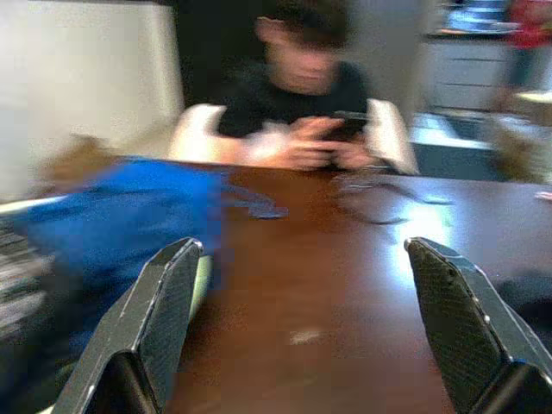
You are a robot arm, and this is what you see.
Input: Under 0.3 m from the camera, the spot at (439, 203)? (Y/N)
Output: N
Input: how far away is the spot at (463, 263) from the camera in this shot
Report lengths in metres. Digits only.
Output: 0.086
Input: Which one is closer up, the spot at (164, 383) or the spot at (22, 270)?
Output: spot at (164, 383)
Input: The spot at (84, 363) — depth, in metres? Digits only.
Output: 0.063
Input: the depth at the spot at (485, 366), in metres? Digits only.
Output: 0.069
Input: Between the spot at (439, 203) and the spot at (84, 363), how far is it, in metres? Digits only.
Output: 0.612
